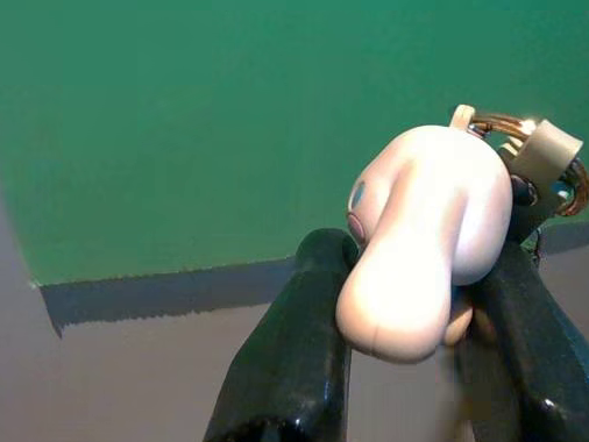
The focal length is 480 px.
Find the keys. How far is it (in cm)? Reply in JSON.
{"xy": [425, 233], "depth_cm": 6.8}
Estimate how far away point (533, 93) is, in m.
0.332
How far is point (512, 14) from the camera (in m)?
0.291
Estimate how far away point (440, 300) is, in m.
0.068
